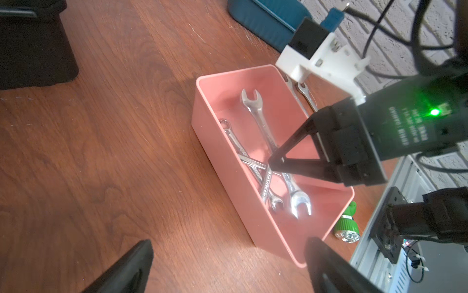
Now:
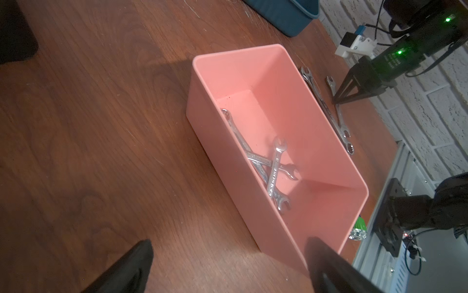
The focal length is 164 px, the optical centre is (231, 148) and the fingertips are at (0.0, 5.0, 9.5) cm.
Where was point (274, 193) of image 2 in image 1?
[268, 193]
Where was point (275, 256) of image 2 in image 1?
[268, 251]
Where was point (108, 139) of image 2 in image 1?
[127, 143]
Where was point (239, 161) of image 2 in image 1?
[234, 165]
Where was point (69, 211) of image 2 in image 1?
[95, 198]
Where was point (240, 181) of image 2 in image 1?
[236, 182]
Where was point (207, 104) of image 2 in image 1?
[208, 116]
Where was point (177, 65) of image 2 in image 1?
[185, 83]
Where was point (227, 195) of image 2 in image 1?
[225, 193]
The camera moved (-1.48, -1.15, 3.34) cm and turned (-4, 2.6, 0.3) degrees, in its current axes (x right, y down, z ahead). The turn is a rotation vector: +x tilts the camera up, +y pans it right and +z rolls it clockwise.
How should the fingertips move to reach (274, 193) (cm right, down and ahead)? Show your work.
Same point in image 1: (268, 193)
Lens distortion: small
With the camera's turn undone = (268, 193) rotated by (4, -2.6, -0.3) degrees = (260, 180)
Disparity in x = 260 − 274 = -14 px
Pixels from centre = 260 − 231 = 29 px
Depth = (focal length × move right − pixels from centre × move ahead) / disparity = (164 × (-1.48) − 29 × 3.34) / (-14) = (-242.72 − 96.86) / (-14) = -339.58 / (-14) = 24.3 cm
Right of the camera ≈ 6.4 cm
Down from the camera ≈ 6.2 cm
Offset = (right, down, depth) − fingertips = (6.4, 6.2, 24.3) − (0.0, 5.0, 9.5) = (6.4, 1.2, 14.8) cm
Would the fingertips close on that exact spot? no
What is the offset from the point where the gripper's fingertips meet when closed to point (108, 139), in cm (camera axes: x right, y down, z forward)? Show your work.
Same point in image 1: (127, 143)
Lens distortion: small
With the camera's turn undone = (127, 143) rotated by (4, -2.6, -0.3) degrees = (116, 132)
Disparity in x = 116 − 108 = 8 px, too small to triangulate
Depth by eye ≈ 17.9 cm
Right of the camera = (x − centre x) × depth / focal length = (108 − 231) × 17.9 / 164 = -13.4 cm
Down from the camera = (y − centre y) × depth / focal length = (139 − 148) × 17.9 / 164 = -1.0 cm
Offset = (right, down, depth) − fingertips = (-13.4, -1.0, 17.9) − (0.0, 5.0, 9.5) = (-13.4, -6.0, 8.4) cm
Would the fingertips close on that exact spot? no
